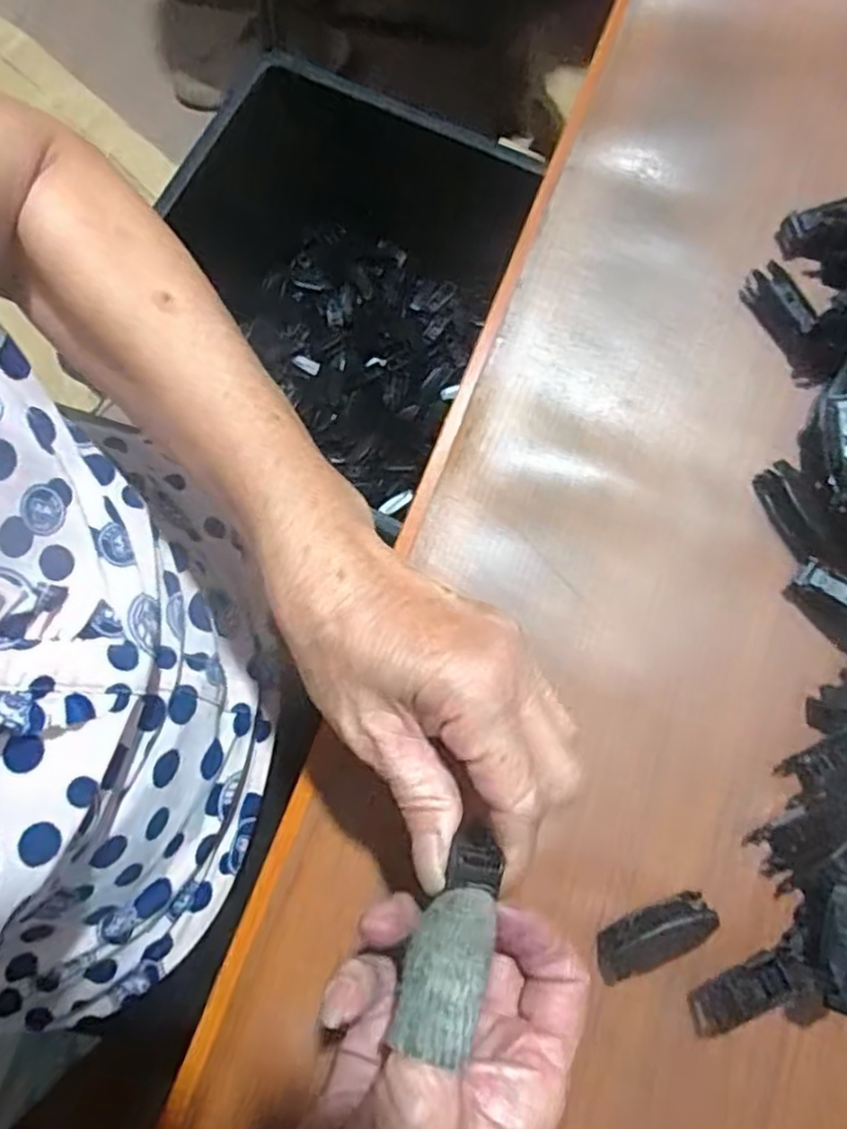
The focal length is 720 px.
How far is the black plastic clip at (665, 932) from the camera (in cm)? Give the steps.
Opposite edges: (596, 966), (717, 912)
Real span ≈ 5.6 cm
Apparent span = sqrt((717 - 596)^2 + (966 - 912)^2) = 133 px
Distance from the camera = focal length * real span / apparent span = 720 * 5.6 / 133 = 30.3 cm
